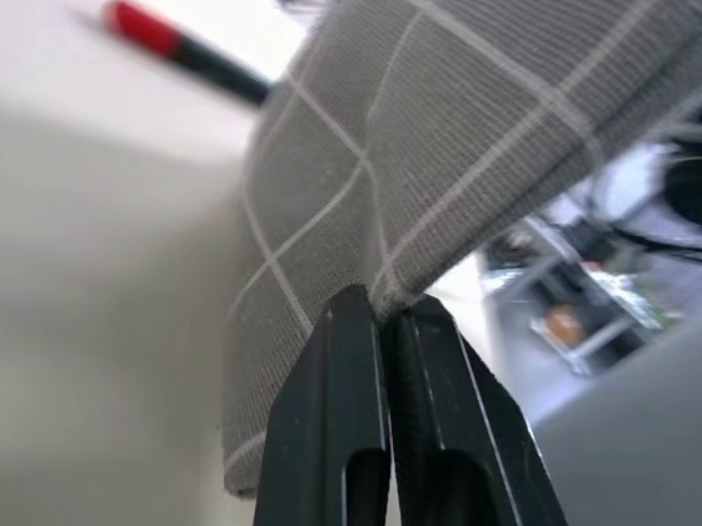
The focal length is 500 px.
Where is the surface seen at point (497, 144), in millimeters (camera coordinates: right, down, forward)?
(22, -18, 77)

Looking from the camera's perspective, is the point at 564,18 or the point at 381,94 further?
the point at 381,94

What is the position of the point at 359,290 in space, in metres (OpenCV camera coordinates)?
(0.001, 0.005, 0.082)

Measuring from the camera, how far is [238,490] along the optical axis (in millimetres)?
107

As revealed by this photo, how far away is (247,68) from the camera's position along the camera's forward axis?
313 millimetres

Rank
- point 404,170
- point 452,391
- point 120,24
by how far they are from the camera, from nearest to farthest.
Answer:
1. point 452,391
2. point 404,170
3. point 120,24

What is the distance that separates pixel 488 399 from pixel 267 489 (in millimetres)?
30

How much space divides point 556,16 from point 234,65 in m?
0.264

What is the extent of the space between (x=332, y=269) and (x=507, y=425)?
61 mm

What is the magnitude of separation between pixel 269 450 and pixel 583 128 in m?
0.061

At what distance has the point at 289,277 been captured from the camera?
128 millimetres

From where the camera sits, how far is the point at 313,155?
14.2 cm

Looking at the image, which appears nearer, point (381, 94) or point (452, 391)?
point (452, 391)

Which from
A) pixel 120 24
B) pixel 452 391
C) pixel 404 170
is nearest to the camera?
pixel 452 391

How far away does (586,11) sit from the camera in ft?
0.243

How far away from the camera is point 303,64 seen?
0.162m

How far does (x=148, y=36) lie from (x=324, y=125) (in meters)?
0.185

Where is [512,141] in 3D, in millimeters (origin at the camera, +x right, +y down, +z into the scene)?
(24, -18, 76)

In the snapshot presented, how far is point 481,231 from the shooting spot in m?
0.076

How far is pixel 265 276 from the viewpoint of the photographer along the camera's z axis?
5.38 inches

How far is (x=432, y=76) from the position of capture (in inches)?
3.80

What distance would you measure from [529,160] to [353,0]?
0.101 m

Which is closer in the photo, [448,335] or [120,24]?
[448,335]
